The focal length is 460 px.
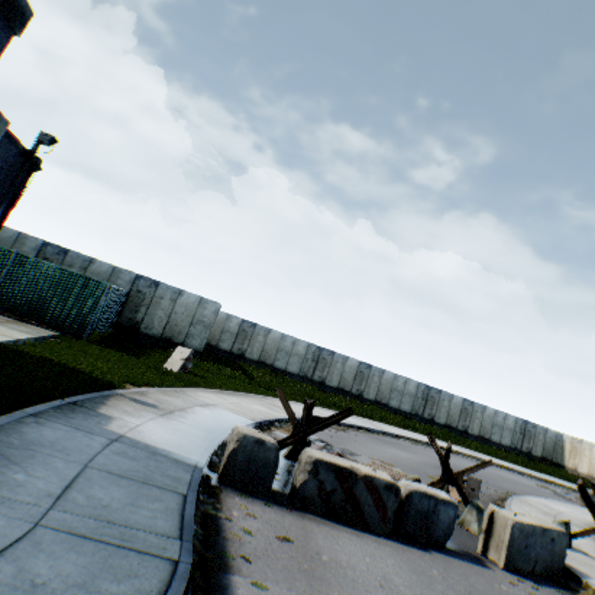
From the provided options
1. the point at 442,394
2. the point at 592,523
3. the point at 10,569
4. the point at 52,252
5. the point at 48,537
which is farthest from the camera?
the point at 442,394

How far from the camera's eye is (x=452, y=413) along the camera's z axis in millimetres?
43676

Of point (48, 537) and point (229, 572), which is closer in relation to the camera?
point (48, 537)

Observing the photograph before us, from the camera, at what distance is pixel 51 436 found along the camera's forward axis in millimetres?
7350

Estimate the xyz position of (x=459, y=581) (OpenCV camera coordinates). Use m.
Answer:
(2.56, 4.30, 7.64)

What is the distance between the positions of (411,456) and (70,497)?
55.5 feet

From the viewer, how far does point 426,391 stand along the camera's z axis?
43.2 meters

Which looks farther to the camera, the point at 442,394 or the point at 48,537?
the point at 442,394

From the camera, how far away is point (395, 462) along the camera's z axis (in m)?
17.2

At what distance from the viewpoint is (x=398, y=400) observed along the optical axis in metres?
42.6

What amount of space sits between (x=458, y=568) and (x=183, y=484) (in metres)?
4.79

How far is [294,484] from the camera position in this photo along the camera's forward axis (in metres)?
8.74

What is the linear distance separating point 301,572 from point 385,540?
108 inches

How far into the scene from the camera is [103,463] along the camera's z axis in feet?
22.8

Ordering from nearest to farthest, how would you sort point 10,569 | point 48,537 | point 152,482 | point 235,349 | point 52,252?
point 10,569 → point 48,537 → point 152,482 → point 52,252 → point 235,349

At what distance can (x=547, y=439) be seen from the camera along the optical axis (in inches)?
1800

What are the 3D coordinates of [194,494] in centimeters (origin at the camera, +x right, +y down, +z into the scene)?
(-134, 261, 695)

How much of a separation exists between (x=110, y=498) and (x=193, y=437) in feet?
13.5

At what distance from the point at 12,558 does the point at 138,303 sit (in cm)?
2319

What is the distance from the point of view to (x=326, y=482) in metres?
8.61

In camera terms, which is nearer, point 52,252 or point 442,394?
point 52,252

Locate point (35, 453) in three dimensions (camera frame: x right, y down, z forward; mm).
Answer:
(-3236, 1884, 6522)

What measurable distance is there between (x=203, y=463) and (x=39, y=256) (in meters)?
21.3
